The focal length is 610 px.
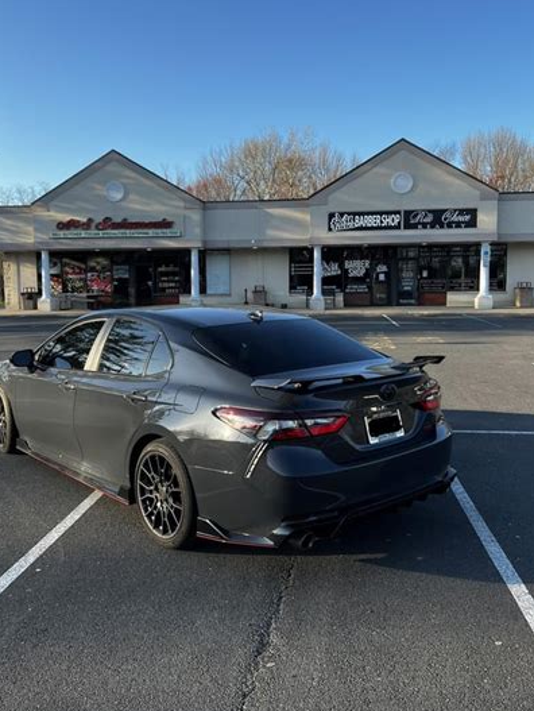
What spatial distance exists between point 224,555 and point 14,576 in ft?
4.20

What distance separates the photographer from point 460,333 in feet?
60.0

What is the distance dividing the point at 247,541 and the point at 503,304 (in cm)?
2930

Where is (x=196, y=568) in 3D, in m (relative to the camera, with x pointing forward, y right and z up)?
(3.75, -0.43, -1.29)

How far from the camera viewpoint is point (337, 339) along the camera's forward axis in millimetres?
4714

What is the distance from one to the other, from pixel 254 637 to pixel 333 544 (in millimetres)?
1149

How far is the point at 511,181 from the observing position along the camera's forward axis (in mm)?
55992

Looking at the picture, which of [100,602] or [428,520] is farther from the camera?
[428,520]

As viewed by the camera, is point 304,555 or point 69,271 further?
point 69,271

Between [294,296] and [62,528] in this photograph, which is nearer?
[62,528]

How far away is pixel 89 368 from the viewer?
186 inches

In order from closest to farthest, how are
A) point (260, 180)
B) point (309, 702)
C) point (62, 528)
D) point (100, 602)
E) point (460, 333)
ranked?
point (309, 702), point (100, 602), point (62, 528), point (460, 333), point (260, 180)

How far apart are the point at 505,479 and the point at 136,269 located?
93.2 ft

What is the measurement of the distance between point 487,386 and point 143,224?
2300cm

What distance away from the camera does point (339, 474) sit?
3.48m

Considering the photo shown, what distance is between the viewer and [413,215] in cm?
2860

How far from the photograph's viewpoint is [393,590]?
11.6ft

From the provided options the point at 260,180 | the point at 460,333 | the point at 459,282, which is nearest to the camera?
the point at 460,333

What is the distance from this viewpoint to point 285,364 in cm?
405

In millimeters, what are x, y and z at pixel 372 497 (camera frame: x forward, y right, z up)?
(3656, 623, -833)

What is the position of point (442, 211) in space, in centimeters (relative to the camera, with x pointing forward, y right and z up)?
(2849, 818, 673)

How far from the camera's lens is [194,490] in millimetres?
3667

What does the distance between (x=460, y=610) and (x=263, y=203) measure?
27887 mm
